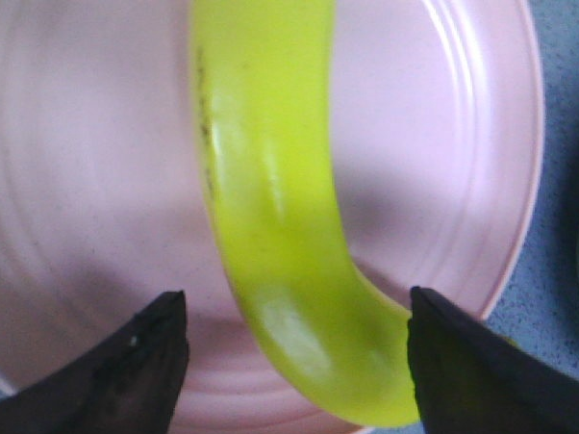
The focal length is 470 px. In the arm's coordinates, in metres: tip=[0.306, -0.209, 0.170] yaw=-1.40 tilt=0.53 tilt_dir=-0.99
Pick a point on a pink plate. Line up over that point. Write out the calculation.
Pink plate: pixel (100, 228)
Where the gripper would land: (284, 336)
Gap right in the image ≈ -0.039 m
Gap up in the image ≈ 0.023 m
Image right, in the arm's axes = (cos(yaw), sin(yaw)) = (cos(-1.40), sin(-1.40)) = (0.170, -0.985)
Image up, in the arm's axes = (-sin(yaw), cos(yaw)) = (0.985, 0.170)
Move = gap right × image right + gap up × image up = -0.039 × (0.170, -0.985) + 0.023 × (0.985, 0.170) = (0.016, 0.042) m
Target = tip + move = (0.306, -0.209) + (0.016, 0.042) = (0.322, -0.167) m
Length of the move = √(0.016² + 0.042²) = 0.045 m
Lined up to begin with (within 0.02 m)? 0.045 ≥ 0.02, so no
